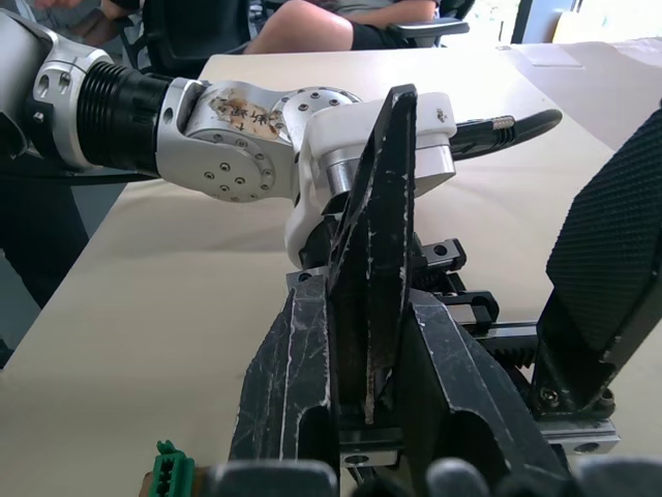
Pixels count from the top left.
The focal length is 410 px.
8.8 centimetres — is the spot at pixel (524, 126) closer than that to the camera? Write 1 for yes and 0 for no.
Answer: 0
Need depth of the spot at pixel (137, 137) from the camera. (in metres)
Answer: ~0.216 metres
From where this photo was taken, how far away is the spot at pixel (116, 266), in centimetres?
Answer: ~24.5 centimetres
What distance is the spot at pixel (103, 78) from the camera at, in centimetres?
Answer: ~21.4 centimetres
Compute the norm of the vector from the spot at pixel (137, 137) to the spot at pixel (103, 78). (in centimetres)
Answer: ~3.6 centimetres
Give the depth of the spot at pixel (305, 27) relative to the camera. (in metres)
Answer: ~1.043 metres
